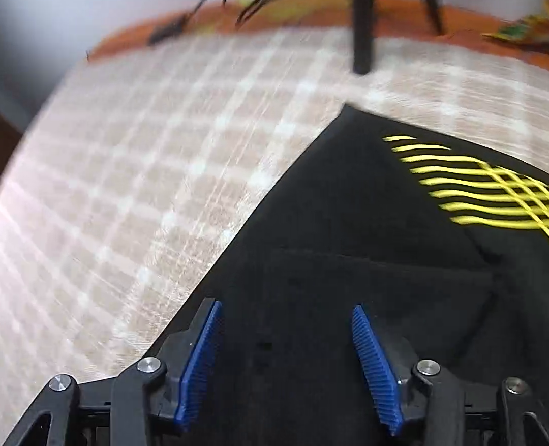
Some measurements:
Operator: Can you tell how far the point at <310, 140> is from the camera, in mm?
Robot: 184
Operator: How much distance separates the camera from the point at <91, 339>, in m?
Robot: 0.182
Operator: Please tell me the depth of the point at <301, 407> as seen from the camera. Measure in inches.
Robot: 4.7
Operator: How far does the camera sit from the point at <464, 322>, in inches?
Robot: 4.4
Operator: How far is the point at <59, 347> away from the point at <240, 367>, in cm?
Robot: 16.3
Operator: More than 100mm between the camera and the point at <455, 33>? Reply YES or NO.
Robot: YES
